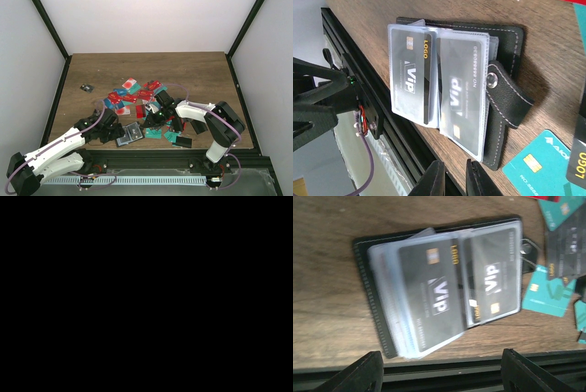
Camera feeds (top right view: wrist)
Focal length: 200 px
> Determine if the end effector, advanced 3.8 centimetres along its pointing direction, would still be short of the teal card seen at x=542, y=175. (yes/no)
No.
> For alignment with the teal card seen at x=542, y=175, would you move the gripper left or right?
Right, judging by the image.
